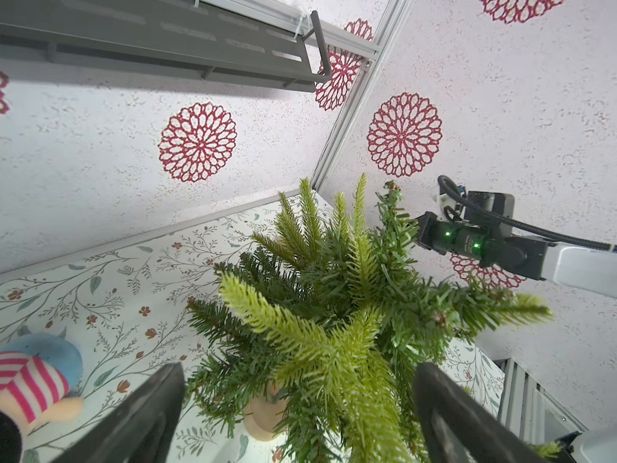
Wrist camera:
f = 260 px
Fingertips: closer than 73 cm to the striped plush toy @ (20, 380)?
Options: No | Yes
Yes
